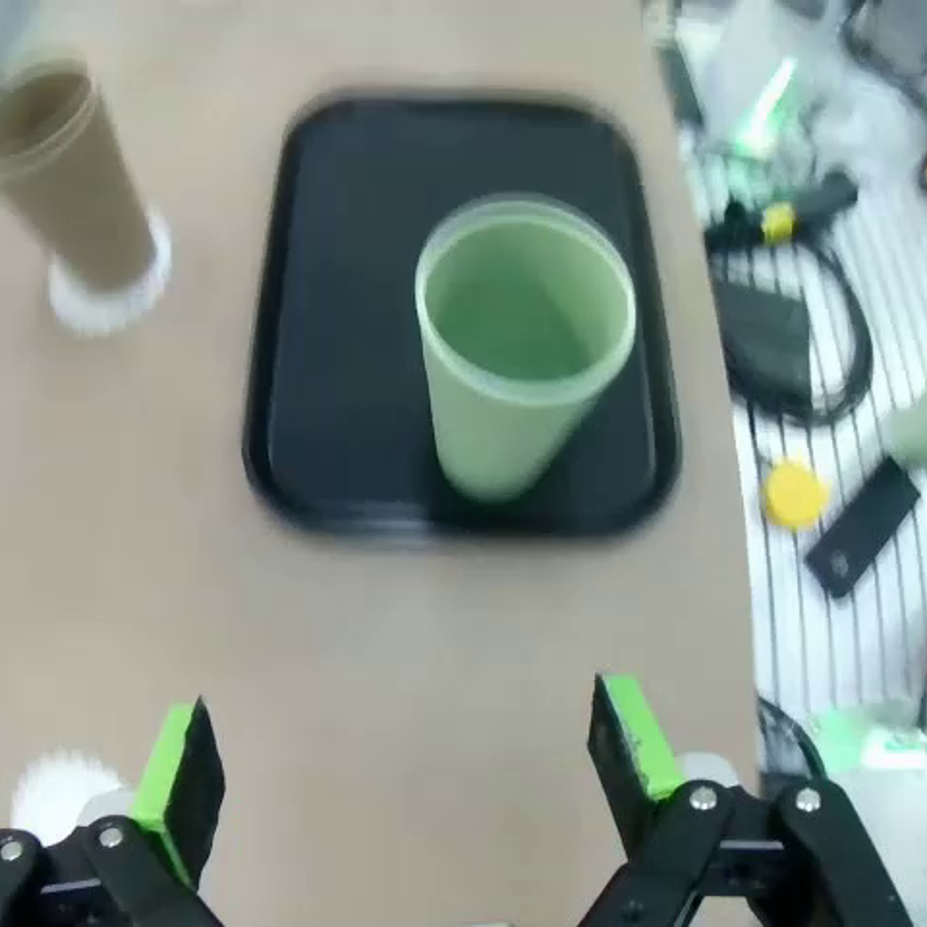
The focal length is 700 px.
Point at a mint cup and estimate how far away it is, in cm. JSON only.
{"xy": [524, 288], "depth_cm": 32.0}
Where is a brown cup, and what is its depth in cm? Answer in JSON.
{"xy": [43, 149], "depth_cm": 29.7}
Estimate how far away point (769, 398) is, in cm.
57.5
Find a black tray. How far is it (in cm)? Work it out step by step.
Pixel: (338, 449)
Endpoints: (257, 313), (662, 318)
Apparent size = sqrt((662 - 257)**2 + (318 - 313)**2) = 405 px
True size ~ 26.3 cm
Depth = focal length * true size / apparent size = 700 * 26.3 / 405 = 45.5 cm
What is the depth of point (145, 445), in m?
0.416
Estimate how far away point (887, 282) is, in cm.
61.8
